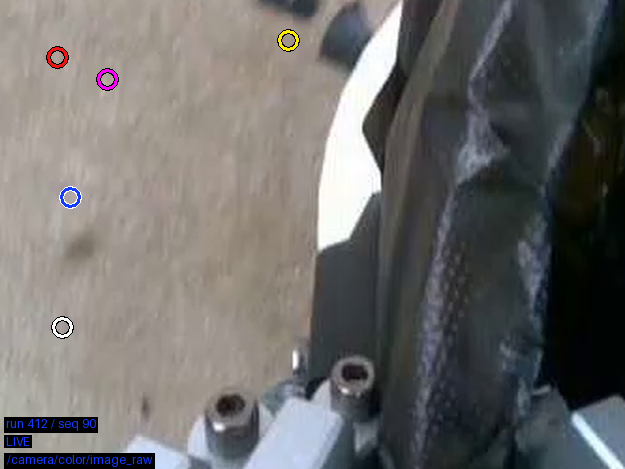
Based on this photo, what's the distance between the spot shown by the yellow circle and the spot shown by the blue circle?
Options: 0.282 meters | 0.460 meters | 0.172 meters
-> 0.172 meters
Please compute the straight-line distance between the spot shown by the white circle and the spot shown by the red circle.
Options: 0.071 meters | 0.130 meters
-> 0.130 meters
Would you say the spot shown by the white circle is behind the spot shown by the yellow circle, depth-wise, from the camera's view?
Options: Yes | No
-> No
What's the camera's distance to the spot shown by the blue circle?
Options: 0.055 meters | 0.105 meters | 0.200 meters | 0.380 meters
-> 0.380 meters
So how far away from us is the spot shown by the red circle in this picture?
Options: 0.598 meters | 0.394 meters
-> 0.394 meters
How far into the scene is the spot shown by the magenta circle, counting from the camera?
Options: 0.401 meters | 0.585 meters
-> 0.401 meters
